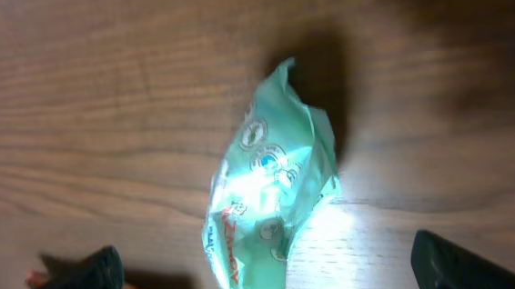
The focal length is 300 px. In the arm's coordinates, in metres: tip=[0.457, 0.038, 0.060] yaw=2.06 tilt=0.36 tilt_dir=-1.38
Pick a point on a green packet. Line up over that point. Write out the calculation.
Green packet: at (276, 174)
Going straight down, the gripper lands at: (276, 227)
Error right in the picture ≈ -0.001 m
Error up in the picture ≈ 0.021 m
Picture right, in the arm's axes = (cos(yaw), sin(yaw)) = (cos(2.06), sin(2.06)) = (-0.470, 0.883)
Picture up, in the arm's axes = (-sin(yaw), cos(yaw)) = (-0.883, -0.470)
Move = error right × picture right + error up × picture up = -0.001 × (-0.470, 0.883) + 0.021 × (-0.883, -0.470) = (-0.018, -0.011) m
New position = tip + move = (0.457, 0.038) + (-0.018, -0.011) = (0.439, 0.027) m
Distance to move = √((-0.018)² + (-0.011)²) = 0.021 m
Lined up to begin with (within 0.02 m)? 0.021 ≥ 0.02, so no
